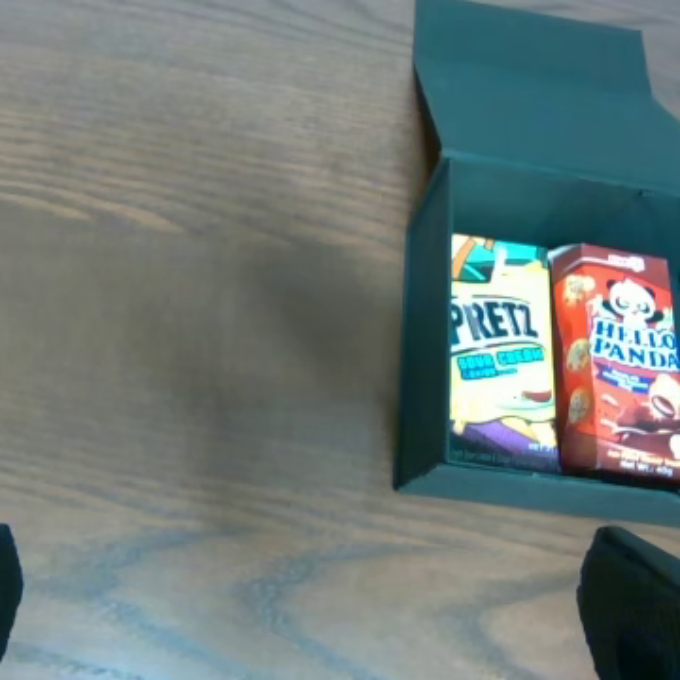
Prompt: Identify whether the Hello Panda box at (624, 441) is left or right of the gripper in the image. Format: JSON
Response: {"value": "right"}

Prompt: Determine if the end effector, advanced 0.1 metres along its pointing direction, would still be short of the Hello Panda box at (624, 441). Format: JSON
Response: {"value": true}

